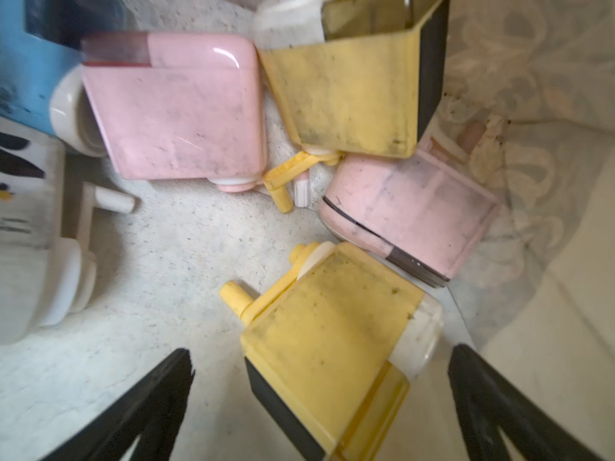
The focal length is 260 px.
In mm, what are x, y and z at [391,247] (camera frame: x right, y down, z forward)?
(47, 9, 143)

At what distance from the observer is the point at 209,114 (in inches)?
4.68

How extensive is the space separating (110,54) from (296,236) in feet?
0.406

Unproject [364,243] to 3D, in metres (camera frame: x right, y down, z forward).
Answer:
(0.032, 0.007, 0.145)

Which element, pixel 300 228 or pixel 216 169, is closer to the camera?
pixel 216 169

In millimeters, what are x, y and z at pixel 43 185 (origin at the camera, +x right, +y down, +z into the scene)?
(-105, -17, 106)

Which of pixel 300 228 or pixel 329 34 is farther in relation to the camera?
pixel 300 228

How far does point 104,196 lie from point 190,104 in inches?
2.48

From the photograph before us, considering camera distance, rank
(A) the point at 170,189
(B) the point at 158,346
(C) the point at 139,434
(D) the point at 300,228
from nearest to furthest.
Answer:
1. (C) the point at 139,434
2. (B) the point at 158,346
3. (A) the point at 170,189
4. (D) the point at 300,228

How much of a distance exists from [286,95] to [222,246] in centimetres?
9.0

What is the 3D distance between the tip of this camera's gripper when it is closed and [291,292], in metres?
0.029

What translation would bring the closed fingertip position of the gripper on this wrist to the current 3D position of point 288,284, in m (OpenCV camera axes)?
(-0.014, -0.021, 0.039)

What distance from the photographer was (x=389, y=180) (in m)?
0.142

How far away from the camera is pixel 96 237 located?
14.0cm

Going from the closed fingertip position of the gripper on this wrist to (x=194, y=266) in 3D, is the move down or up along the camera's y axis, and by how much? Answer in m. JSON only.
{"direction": "up", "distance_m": 0.028}

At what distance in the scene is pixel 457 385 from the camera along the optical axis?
0.286ft

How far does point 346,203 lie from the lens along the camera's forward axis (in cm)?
14.7

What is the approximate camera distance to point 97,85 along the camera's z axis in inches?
4.23

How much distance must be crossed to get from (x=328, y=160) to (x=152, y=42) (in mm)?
96

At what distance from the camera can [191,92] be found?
4.45 inches

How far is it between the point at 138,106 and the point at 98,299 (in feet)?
0.293

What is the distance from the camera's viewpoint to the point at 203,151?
4.98 inches

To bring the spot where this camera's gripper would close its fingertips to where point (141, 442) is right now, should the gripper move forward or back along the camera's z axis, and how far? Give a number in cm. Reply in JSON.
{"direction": "back", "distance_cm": 1.9}

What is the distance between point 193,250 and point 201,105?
76 millimetres

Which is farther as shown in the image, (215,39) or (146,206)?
(146,206)

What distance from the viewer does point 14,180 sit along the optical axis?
10.1 centimetres

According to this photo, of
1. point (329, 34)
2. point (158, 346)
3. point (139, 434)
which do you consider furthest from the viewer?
point (158, 346)
